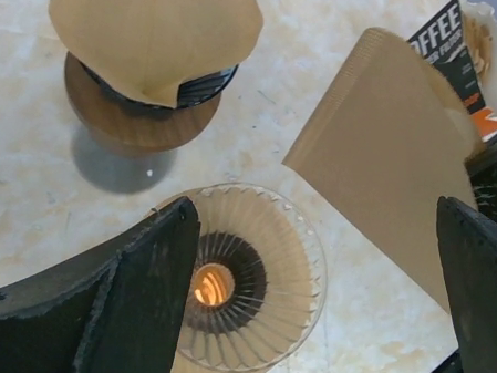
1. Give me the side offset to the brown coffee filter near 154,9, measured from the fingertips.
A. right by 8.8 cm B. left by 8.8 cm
B. left by 8.8 cm
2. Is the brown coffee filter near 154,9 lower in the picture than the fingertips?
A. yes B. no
B. no
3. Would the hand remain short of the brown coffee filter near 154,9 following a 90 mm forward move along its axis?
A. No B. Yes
B. Yes
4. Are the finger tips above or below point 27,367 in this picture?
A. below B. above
B. above
